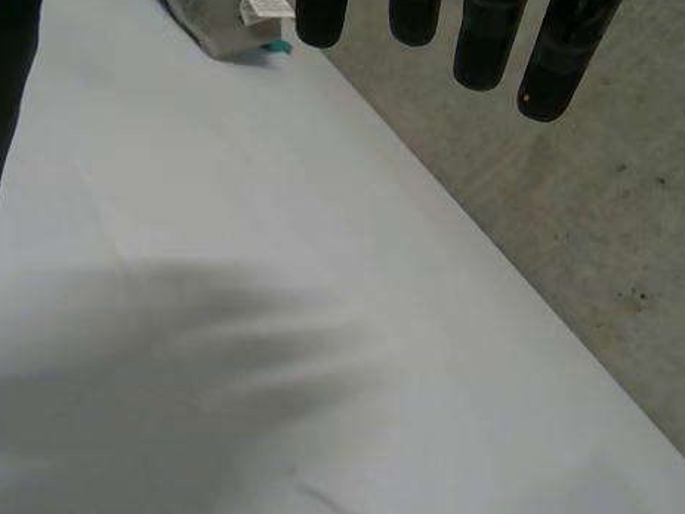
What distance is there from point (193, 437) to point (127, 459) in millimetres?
26

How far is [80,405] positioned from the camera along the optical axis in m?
0.160

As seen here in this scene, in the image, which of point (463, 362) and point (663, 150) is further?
point (663, 150)

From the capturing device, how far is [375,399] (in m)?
0.268

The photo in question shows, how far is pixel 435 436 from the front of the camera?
0.283 meters

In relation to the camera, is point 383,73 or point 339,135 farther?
point 383,73

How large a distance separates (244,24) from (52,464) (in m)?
0.425

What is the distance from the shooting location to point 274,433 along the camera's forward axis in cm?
20.7

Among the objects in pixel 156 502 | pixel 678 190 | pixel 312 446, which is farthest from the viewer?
pixel 678 190

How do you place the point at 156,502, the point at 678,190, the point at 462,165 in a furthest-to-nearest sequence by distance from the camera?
1. the point at 462,165
2. the point at 678,190
3. the point at 156,502

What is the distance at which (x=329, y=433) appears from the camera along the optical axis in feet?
0.751

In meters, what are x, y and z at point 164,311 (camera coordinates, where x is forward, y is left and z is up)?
(0.212, 0.066, -0.020)

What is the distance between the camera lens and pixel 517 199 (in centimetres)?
68.7

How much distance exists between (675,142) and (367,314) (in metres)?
0.450

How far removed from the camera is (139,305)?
205 millimetres

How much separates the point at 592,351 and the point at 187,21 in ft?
1.702

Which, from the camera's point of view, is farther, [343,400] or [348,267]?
[348,267]

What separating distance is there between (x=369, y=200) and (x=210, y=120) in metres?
0.154

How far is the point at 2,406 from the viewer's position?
14.3cm

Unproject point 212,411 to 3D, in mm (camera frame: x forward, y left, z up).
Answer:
(194, 44, -52)

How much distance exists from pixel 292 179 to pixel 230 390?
205mm

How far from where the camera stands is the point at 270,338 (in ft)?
0.803

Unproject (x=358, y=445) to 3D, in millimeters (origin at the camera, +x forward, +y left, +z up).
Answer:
(236, -6, -76)
